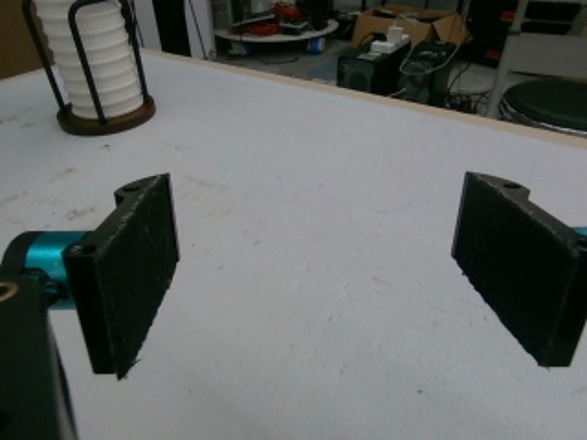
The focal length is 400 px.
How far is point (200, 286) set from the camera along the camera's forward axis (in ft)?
0.807

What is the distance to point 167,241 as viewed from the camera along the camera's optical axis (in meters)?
0.104

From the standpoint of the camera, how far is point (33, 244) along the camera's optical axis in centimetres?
8.0

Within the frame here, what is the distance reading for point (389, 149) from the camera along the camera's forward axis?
385 millimetres

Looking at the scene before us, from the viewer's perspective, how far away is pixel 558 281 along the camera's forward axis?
0.076 metres

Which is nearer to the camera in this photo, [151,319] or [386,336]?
[151,319]

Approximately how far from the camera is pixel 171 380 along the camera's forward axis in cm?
19.7

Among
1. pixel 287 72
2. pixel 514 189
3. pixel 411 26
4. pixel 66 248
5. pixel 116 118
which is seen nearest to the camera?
pixel 66 248

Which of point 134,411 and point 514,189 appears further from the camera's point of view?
point 134,411

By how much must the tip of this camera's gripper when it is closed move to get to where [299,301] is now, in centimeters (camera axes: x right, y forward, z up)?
(-0.3, 12.4, -4.2)

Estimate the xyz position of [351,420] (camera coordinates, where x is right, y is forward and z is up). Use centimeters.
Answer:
(2.6, 18.1, -9.1)

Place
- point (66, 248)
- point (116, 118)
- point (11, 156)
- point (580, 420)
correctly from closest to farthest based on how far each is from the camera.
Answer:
point (66, 248)
point (580, 420)
point (11, 156)
point (116, 118)

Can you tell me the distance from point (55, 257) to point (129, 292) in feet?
0.052

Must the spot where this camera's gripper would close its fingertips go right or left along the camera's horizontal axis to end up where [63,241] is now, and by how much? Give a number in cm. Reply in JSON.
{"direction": "left", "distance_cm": 5.4}

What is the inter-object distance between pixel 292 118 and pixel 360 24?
107.81 inches

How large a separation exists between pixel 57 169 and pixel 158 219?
32.5cm

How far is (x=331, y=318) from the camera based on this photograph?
227mm

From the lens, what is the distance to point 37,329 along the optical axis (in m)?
0.056

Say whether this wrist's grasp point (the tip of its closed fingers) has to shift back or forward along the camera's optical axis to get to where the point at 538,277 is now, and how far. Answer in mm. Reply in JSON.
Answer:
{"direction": "back", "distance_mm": 31}

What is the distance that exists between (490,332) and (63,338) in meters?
0.234

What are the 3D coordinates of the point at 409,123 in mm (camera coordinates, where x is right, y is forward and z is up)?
(124, 428, 103)

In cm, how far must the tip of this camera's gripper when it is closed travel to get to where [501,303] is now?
4.8

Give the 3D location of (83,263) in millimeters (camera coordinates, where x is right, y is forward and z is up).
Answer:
(-37, 68, -8)

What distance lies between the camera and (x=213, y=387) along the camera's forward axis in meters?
0.193

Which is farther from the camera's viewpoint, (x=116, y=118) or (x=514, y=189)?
(x=116, y=118)

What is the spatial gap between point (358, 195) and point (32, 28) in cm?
37.0

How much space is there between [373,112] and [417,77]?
142.5cm
